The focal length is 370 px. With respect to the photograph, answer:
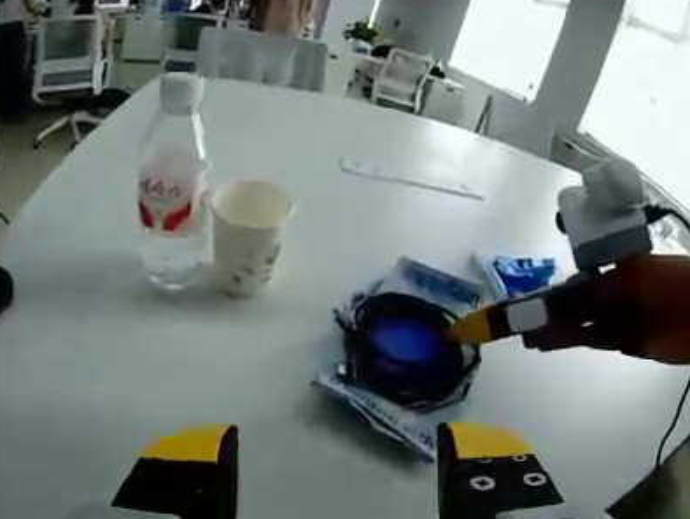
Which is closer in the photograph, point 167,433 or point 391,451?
point 167,433

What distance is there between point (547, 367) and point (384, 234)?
0.249m

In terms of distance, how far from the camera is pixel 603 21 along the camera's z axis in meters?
2.001

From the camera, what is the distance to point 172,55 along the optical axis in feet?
7.195

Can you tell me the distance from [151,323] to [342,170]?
40.9 centimetres

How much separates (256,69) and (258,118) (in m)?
0.480

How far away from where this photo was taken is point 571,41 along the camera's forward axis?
2.363 m

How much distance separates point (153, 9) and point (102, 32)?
2740mm

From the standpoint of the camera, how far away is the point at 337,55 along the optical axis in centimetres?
295.1

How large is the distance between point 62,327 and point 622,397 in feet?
1.856

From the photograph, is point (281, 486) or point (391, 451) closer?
point (281, 486)

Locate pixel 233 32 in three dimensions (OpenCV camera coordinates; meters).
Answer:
(-0.346, -0.715, 0.971)

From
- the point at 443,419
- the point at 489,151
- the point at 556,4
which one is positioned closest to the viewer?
the point at 443,419

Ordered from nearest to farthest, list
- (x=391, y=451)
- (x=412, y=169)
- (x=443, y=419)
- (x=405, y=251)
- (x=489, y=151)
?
(x=391, y=451) < (x=443, y=419) < (x=405, y=251) < (x=412, y=169) < (x=489, y=151)

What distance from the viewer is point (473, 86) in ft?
11.952

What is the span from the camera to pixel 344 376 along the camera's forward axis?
0.824 ft

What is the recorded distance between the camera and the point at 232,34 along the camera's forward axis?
0.971 m

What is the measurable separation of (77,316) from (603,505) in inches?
18.32

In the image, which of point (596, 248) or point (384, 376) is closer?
point (596, 248)

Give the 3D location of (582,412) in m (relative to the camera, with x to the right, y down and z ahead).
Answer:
(0.240, 0.153, 0.294)

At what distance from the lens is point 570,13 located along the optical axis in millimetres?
2305

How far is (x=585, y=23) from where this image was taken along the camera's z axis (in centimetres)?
217.6

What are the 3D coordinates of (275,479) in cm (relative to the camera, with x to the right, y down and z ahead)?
(-4.1, 13.2, 19.2)
